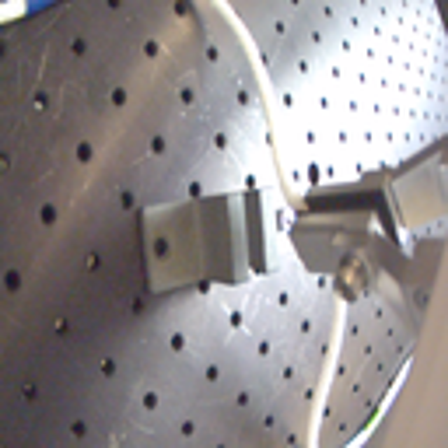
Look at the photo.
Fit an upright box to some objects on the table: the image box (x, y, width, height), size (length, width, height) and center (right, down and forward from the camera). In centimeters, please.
1. metal bracket: [140, 189, 136, 105], [5.1, 2.9, 2.9], [-0.7, 0.6, 16.1] cm

